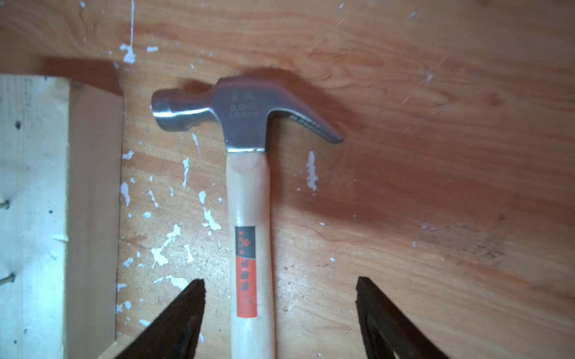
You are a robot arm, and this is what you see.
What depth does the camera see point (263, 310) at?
About 14.7 cm.

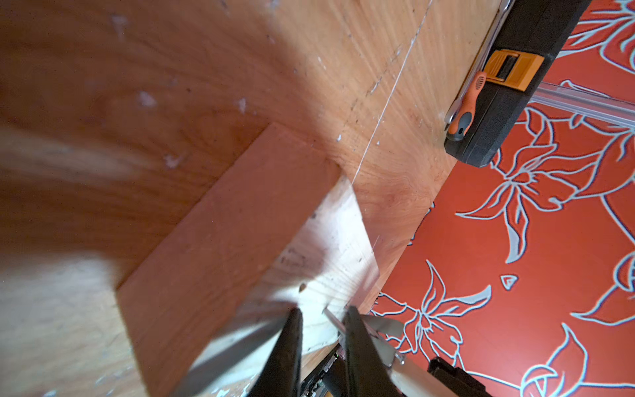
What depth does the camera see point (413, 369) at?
About 19.7 cm.

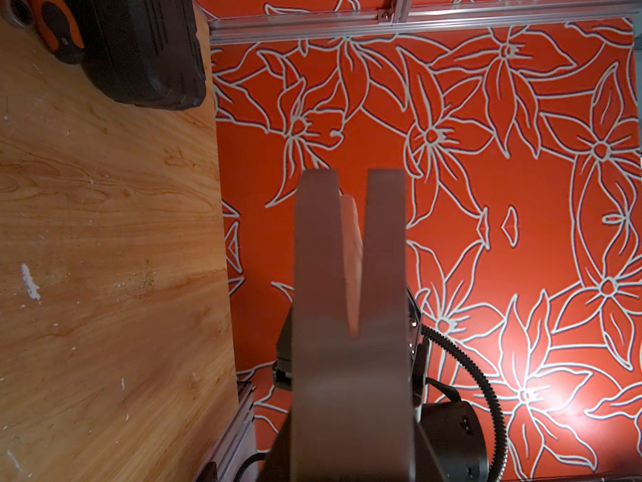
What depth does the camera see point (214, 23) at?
About 69.1 cm.

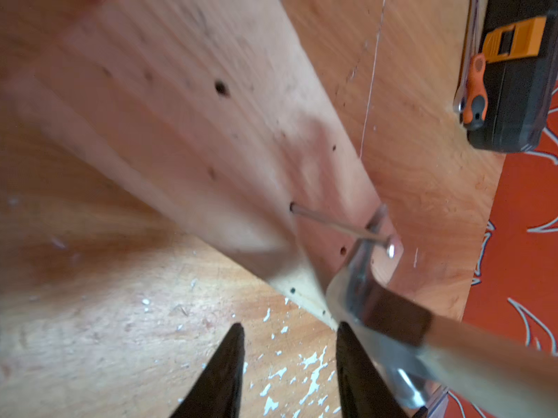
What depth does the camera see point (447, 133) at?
About 29.5 cm.

